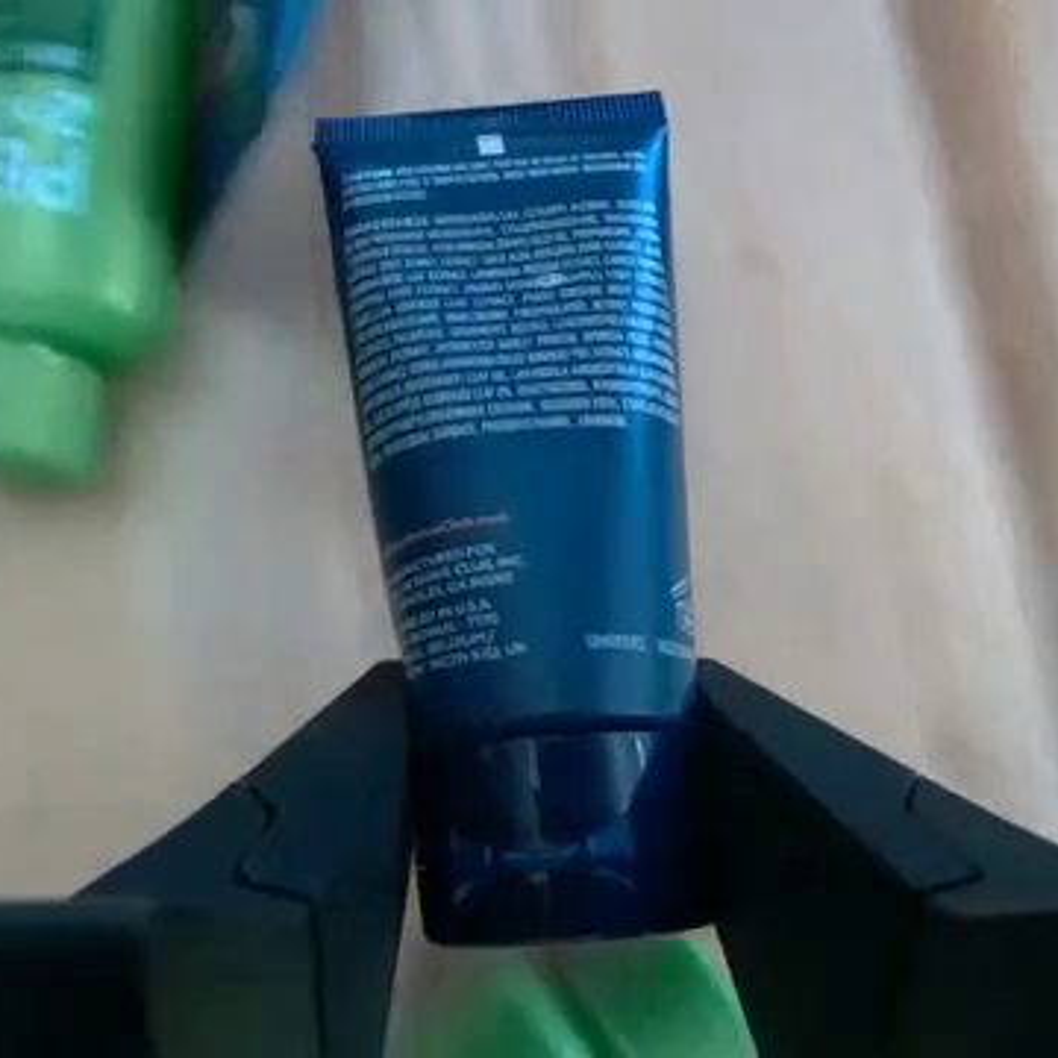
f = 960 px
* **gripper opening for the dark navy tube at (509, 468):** 1.2 inches.
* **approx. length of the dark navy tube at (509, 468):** 3.4 inches.
